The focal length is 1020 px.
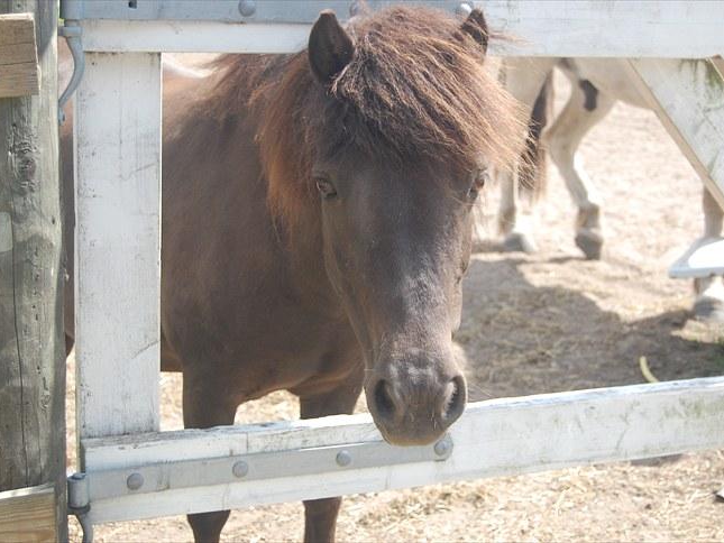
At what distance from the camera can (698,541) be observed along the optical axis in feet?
11.9

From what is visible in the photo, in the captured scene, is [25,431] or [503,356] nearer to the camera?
[25,431]

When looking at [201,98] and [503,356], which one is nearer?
[201,98]

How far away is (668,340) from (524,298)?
102 cm

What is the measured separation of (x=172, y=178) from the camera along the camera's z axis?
3.16 metres

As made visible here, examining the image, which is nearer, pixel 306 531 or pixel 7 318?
pixel 7 318

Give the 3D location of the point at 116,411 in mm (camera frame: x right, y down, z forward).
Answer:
(-559, 318, 2324)

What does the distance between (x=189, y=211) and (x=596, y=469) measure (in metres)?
2.21

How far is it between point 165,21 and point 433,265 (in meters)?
0.77

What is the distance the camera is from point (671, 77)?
8.84 feet

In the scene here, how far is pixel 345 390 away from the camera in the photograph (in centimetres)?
326

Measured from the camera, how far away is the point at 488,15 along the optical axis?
97.5 inches

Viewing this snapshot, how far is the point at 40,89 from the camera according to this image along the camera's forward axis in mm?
2051

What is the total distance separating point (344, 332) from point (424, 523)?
4.06ft

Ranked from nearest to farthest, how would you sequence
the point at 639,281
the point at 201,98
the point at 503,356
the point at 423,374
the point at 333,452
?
the point at 423,374 < the point at 333,452 < the point at 201,98 < the point at 503,356 < the point at 639,281

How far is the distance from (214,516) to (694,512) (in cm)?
190

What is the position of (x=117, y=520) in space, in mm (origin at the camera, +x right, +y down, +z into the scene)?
(-552, 561, 2306)

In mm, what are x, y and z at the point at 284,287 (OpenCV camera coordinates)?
(-215, 45, 2831)

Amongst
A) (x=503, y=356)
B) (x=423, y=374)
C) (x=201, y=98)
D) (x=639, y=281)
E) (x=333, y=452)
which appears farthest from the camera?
(x=639, y=281)

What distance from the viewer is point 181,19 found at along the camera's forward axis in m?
2.17

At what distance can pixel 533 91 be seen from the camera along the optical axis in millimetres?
7145

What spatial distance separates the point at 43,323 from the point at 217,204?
3.01ft

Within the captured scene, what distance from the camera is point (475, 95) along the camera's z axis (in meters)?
2.33
